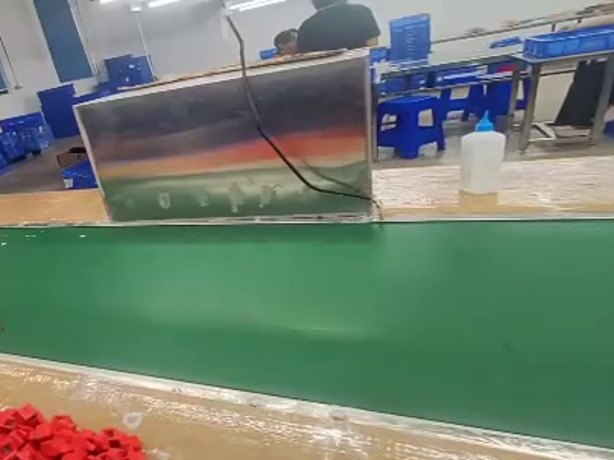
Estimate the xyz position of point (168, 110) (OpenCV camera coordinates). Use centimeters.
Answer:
(-27.3, -33.4, 100.1)

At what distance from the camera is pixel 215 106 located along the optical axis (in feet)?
3.29

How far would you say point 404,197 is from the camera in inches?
49.18

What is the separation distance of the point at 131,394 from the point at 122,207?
0.72 meters

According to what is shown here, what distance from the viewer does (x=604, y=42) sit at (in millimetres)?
3936

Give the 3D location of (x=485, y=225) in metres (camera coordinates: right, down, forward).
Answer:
(0.391, -0.012, 1.469)

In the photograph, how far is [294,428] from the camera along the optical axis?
1.721ft

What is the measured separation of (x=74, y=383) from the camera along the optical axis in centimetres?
57.6

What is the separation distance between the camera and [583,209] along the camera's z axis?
121.5 centimetres

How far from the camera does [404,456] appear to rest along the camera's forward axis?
511 mm

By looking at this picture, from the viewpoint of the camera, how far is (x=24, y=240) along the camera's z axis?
1.15m

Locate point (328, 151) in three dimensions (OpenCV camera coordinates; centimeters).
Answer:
(3.1, -20.2, 105.9)

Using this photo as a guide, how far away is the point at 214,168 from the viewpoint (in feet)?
3.53
